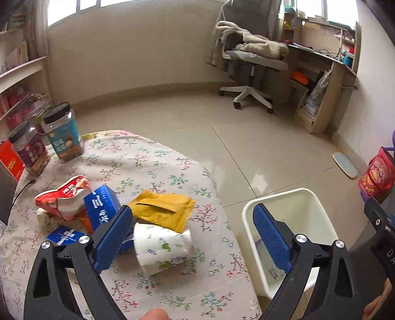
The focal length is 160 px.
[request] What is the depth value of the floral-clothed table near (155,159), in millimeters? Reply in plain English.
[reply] Measured from the camera, the floral-clothed table near (155,159) is 389 millimeters away.
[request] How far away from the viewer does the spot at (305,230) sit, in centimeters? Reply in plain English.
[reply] The estimated depth of the spot at (305,230) from the camera is 31.8 centimeters.
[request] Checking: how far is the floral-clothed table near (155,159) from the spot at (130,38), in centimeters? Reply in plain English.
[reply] The vector from the floral-clothed table near (155,159) to the spot at (130,38) has a length of 136.9 centimeters.
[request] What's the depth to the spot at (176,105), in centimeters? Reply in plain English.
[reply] From where the picture was taken, the spot at (176,105) is about 124.7 centimeters away.
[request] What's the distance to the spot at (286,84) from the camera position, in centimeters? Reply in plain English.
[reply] The camera is separated from the spot at (286,84) by 137.6 centimeters.
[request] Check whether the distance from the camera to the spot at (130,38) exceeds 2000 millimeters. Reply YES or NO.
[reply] NO
